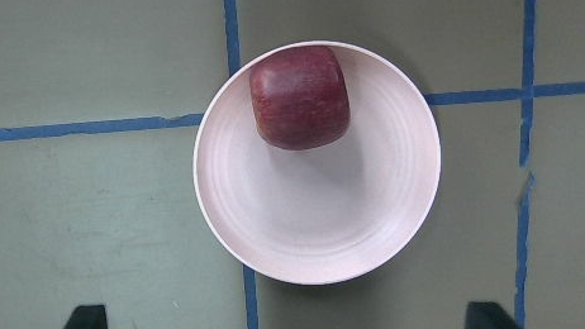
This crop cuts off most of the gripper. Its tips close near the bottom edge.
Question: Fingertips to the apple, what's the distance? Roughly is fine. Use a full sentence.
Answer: The apple sits 0.26 metres from the gripper's fingertips.

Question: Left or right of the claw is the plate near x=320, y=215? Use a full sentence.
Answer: The plate is positioned to the gripper's right.

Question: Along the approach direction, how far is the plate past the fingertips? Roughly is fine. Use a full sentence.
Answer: The along-axis distance from the fingertips to the plate works out to 0.33 metres.

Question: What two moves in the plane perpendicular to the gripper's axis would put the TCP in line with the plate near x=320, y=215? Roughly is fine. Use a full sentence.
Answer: The alignment correction needed for the plate near x=320, y=215 in the end effector's frame is 0.05 metres to the right and 0.06 metres down.

